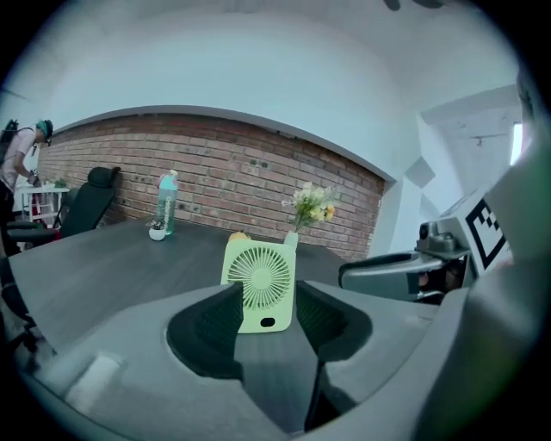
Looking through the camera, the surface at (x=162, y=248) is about 35.9 centimeters away.
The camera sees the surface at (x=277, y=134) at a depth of 75.3 centimeters.
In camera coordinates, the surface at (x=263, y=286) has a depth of 21.0 centimeters.
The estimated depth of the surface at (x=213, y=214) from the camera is 75.3 centimeters.
